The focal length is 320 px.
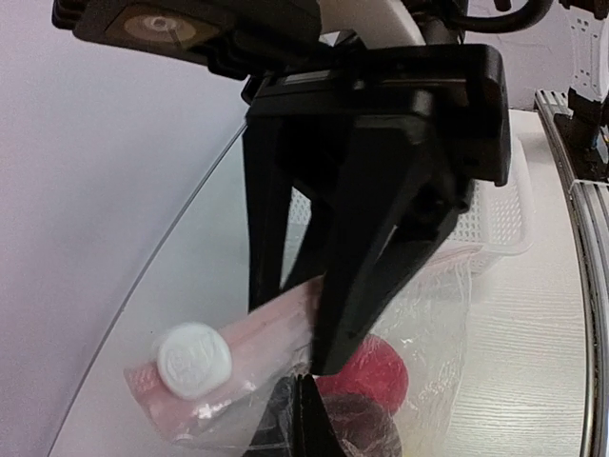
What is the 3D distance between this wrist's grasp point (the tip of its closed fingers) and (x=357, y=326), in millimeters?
30

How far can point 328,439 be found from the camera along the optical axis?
0.060 meters

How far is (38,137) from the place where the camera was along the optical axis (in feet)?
1.185

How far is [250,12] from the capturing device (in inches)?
2.06

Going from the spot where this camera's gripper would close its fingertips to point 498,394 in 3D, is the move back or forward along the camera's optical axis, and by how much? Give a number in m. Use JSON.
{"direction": "forward", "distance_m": 0.189}

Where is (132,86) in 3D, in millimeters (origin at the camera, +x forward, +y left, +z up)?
(507, 298, 250)

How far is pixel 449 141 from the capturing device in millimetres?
94

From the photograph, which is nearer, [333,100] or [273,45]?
[273,45]

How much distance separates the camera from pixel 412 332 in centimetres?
36.0

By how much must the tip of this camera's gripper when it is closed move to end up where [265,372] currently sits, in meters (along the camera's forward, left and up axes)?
(-0.011, 0.008, 0.012)

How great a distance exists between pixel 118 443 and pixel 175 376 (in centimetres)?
45.6

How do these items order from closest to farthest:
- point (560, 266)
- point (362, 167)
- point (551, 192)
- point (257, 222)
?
1. point (362, 167)
2. point (257, 222)
3. point (560, 266)
4. point (551, 192)

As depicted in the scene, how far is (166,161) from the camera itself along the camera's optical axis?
614 millimetres

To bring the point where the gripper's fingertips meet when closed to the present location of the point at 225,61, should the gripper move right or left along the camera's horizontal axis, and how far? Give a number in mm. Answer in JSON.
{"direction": "left", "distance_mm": 17}

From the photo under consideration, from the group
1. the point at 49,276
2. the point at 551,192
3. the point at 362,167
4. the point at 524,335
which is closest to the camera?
the point at 362,167

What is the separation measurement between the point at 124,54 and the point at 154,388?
59.8cm

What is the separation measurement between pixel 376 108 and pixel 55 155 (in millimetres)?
500

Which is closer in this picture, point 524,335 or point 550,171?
point 524,335

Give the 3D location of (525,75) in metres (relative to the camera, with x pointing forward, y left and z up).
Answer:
(0.550, -0.518, 0.330)

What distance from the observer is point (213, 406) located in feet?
0.234

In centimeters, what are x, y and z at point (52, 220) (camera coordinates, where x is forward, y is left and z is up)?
(40.1, 37.1, 0.4)

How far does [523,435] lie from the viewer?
9.46 inches

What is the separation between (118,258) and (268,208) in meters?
0.528

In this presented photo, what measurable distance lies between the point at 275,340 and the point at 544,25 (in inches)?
30.47

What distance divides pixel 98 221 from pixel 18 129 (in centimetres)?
20.9

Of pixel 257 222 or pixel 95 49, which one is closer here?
pixel 257 222

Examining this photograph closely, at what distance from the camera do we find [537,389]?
0.267 metres
